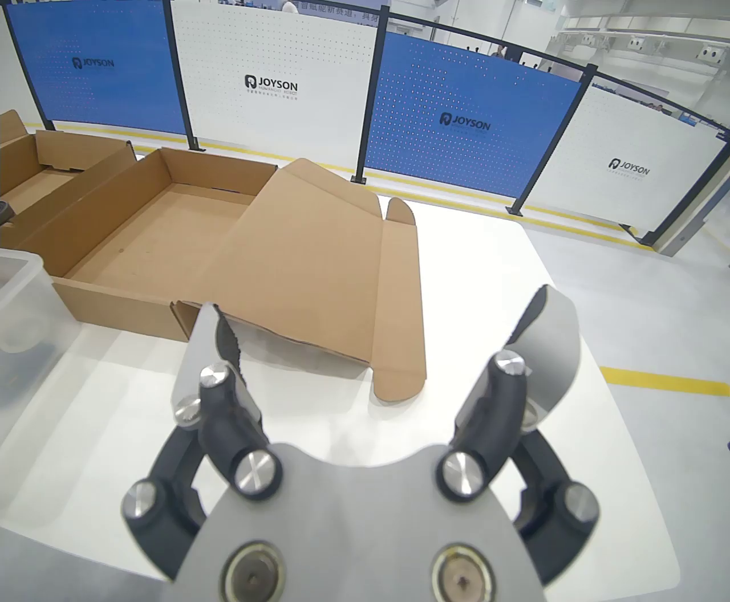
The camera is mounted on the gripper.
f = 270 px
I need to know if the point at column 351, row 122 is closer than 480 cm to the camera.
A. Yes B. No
A. Yes
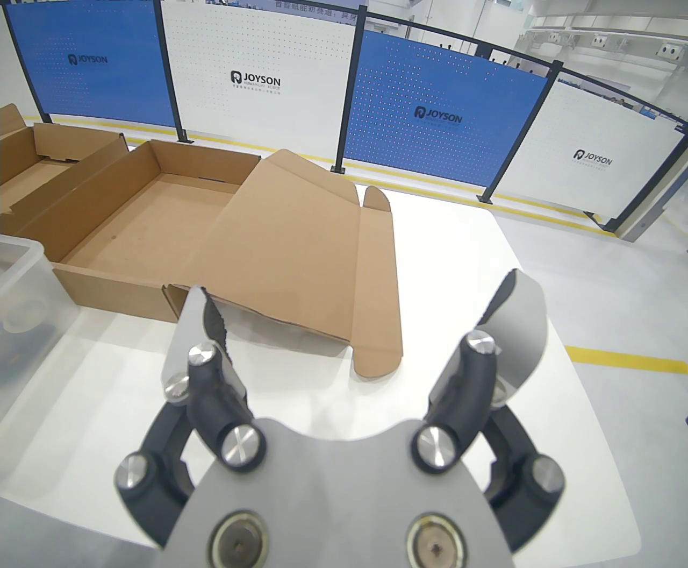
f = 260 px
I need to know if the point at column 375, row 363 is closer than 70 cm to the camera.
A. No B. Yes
B. Yes
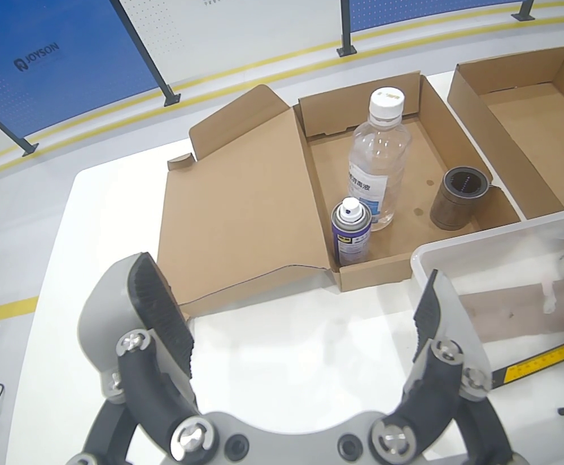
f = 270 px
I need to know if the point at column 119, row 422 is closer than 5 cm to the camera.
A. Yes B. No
B. No
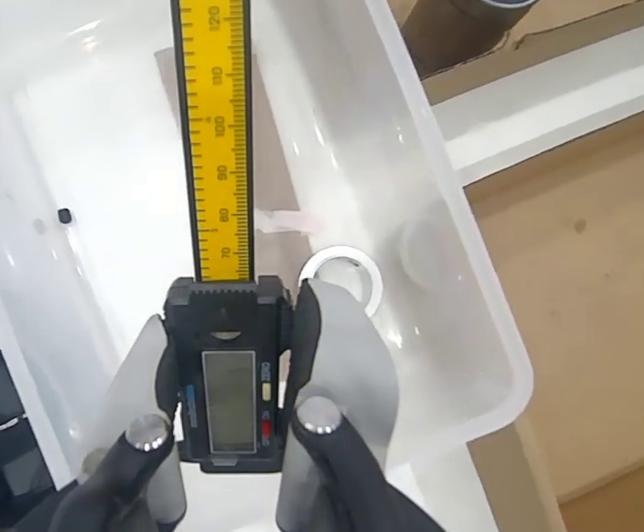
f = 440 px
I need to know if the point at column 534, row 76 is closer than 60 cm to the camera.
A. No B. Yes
B. Yes
